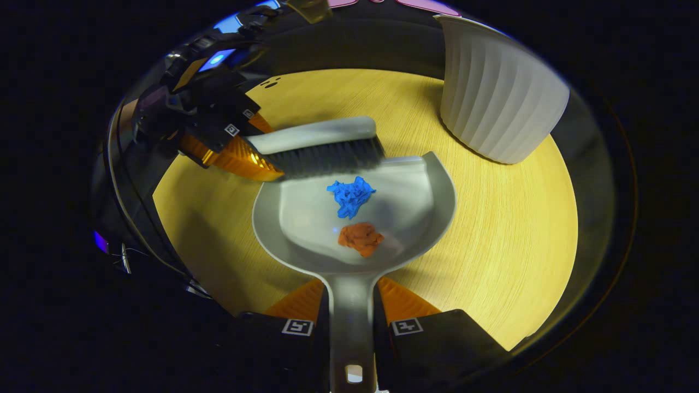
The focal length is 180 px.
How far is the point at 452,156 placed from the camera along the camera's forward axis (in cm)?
20.8

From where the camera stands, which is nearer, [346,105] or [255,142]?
[255,142]

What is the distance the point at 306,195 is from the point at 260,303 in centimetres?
16.8

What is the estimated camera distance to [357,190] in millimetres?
188

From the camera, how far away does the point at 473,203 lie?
0.567 feet

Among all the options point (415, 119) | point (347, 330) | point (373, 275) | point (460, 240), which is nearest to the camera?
point (347, 330)

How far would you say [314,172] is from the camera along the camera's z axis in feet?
0.625

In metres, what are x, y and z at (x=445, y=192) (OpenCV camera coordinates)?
(0.089, -0.008, 0.147)

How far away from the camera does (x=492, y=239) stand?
0.488 feet

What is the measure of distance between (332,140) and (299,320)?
0.517 ft

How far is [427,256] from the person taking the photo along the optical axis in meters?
0.158

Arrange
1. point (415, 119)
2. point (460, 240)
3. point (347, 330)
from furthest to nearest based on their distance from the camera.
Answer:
point (415, 119) > point (460, 240) > point (347, 330)

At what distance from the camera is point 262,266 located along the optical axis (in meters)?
0.183

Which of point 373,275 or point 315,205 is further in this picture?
point 315,205

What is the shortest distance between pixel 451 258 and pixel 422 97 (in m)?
0.343

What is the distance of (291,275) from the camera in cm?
17.3

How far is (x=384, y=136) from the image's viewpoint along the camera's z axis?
0.793 feet

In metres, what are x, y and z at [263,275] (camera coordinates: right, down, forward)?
(-0.106, 0.103, 0.177)

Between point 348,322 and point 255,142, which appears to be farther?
point 255,142

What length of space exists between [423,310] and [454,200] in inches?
4.03

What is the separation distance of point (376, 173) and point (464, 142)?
0.153 metres

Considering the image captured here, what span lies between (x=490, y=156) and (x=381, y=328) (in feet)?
0.874

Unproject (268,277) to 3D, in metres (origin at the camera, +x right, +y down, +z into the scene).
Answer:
(-0.098, 0.105, 0.175)
